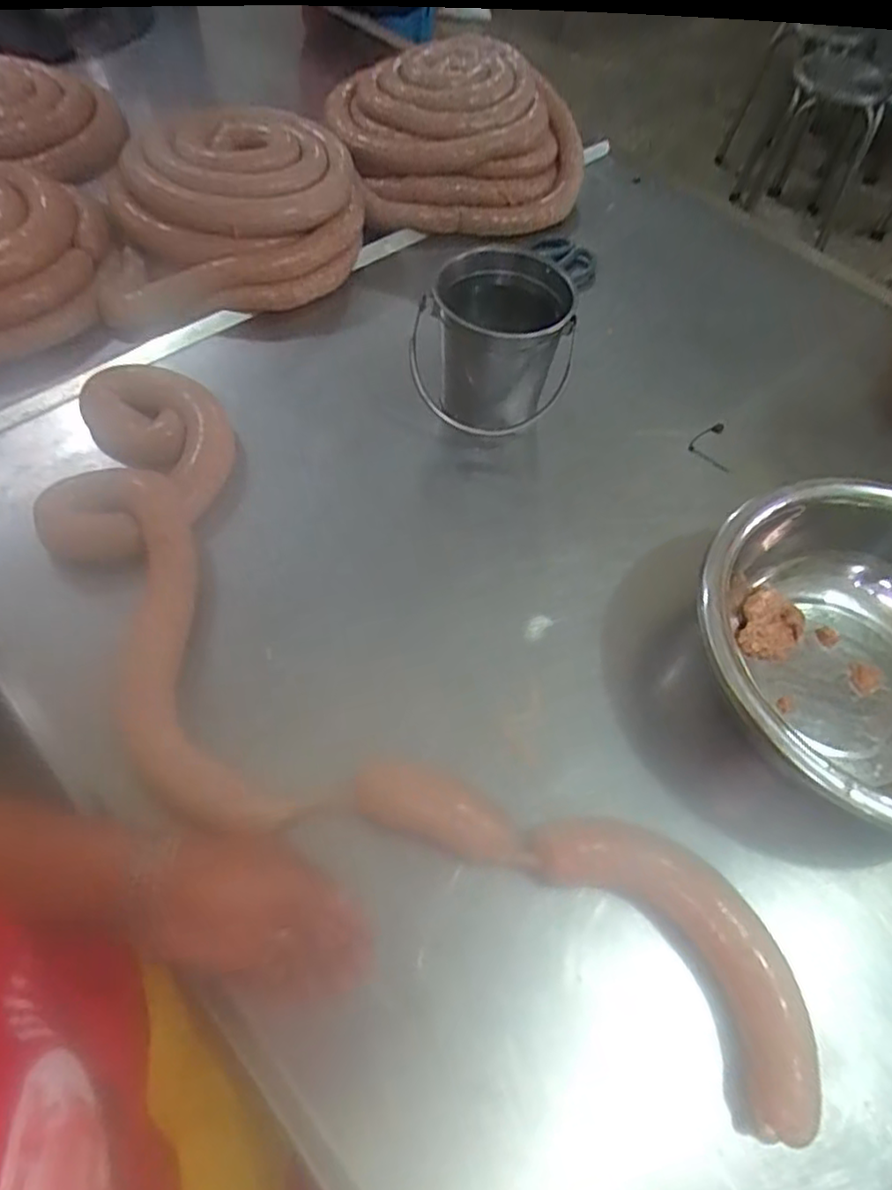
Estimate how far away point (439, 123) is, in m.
0.845
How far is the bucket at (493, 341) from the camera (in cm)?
68.2
